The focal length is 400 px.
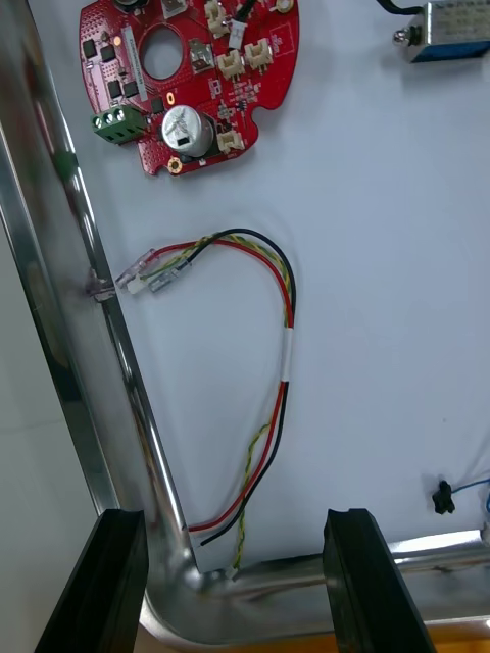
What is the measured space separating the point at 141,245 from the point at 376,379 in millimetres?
121

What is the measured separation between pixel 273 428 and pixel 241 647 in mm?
101

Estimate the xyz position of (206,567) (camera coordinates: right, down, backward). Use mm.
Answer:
(-15, 127, -209)

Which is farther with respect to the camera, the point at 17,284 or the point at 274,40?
the point at 17,284

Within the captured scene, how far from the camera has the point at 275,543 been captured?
0.668 ft

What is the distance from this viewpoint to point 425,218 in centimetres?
16.5

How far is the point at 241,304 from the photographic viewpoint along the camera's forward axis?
0.591ft

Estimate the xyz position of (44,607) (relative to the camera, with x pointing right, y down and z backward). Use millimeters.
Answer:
(-111, 163, -231)

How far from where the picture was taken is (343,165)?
6.47 inches

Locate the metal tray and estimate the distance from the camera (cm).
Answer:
(61, 327), 16.1 cm

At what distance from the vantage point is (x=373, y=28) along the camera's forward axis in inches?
6.04

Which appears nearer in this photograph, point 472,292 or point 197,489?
point 472,292

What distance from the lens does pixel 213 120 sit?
0.156 meters

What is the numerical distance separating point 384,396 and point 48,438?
6.61 inches

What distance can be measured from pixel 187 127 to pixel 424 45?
9.0cm

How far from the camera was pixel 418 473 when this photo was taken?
0.617ft

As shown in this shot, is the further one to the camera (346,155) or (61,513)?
(61,513)

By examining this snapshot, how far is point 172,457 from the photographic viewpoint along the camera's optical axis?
19.9 cm
